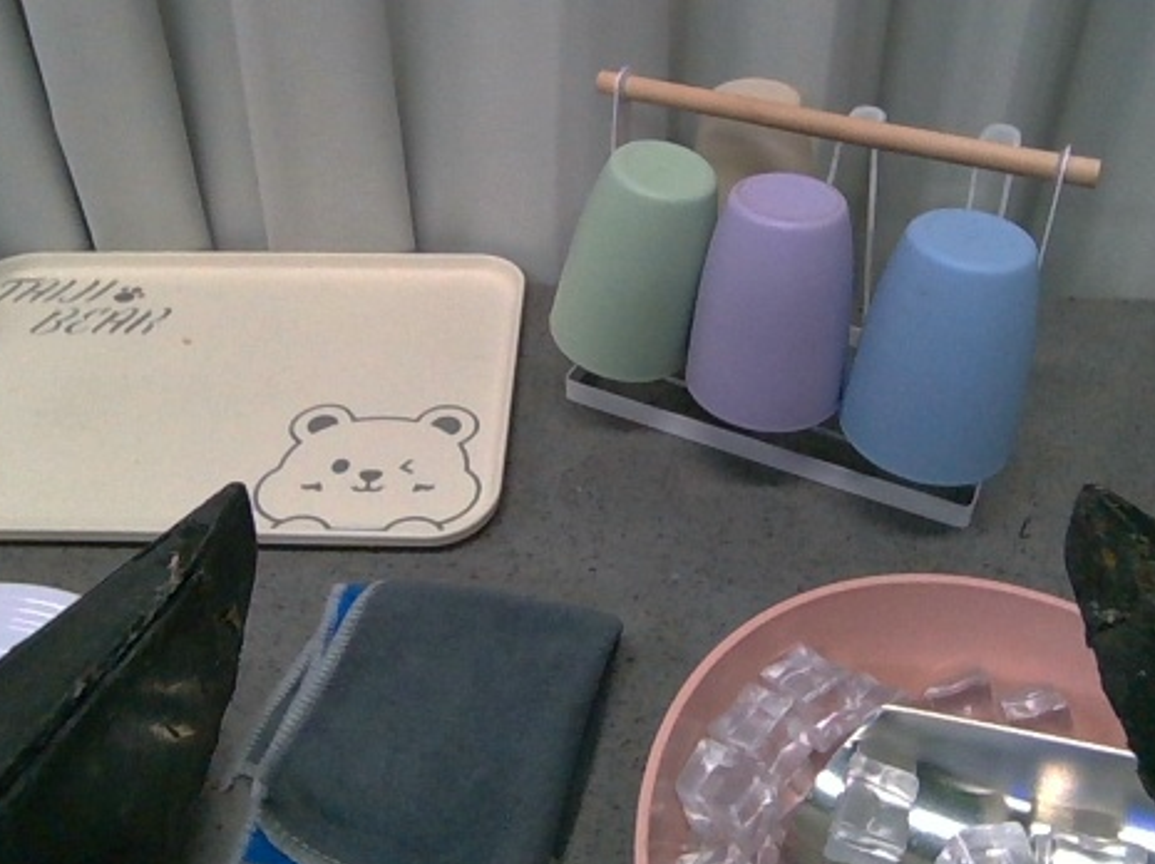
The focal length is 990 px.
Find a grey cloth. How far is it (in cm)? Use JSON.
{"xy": [423, 746], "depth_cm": 36.8}
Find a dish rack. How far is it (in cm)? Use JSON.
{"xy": [815, 455], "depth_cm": 50.5}
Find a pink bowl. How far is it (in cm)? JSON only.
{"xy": [915, 629], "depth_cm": 33.2}
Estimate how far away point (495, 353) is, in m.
0.613
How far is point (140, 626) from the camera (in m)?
0.077
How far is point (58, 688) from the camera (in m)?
0.070
